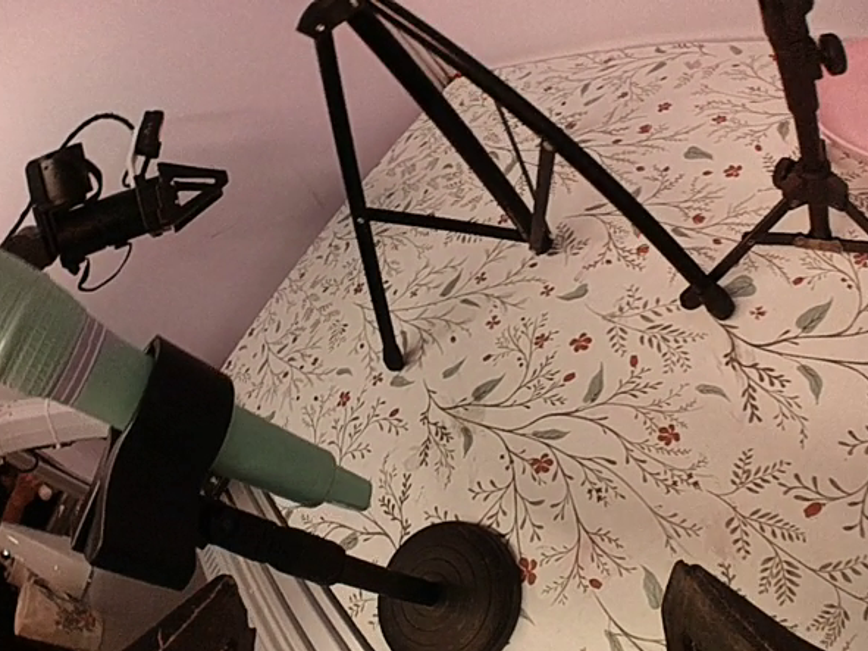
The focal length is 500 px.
Relative to where the gripper currently aims, the microphone near (43, 346) lies 141 millimeters to the left and 32 millimeters up.
